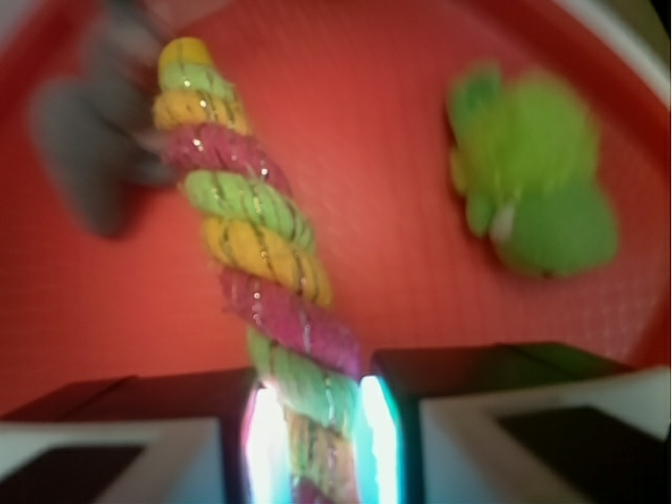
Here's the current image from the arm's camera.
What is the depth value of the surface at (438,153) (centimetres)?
13
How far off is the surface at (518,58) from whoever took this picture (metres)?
0.13
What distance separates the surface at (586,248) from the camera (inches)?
4
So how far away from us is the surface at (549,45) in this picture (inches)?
5
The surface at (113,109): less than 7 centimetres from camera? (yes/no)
no
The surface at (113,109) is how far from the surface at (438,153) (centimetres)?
11
